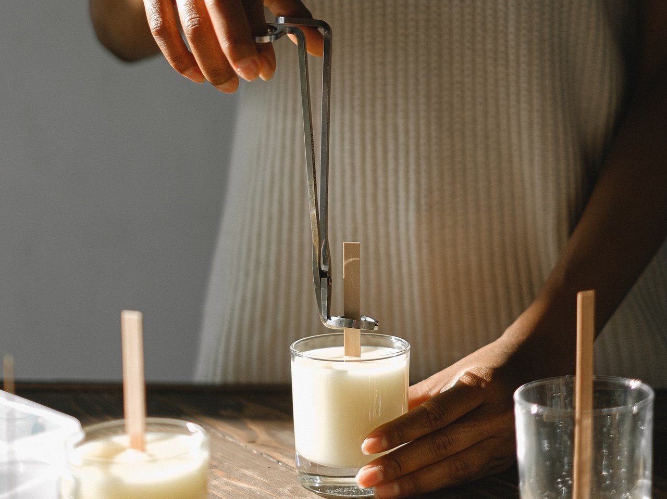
The longest side of the poured candle wax at (x=140, y=469) is approximately 7.0 cm.
The width across the flat wooden wick at (x=134, y=378) works out to 1.0 cm.
The actual length of the glass rim at (x=595, y=378) is close to 7.5 cm.
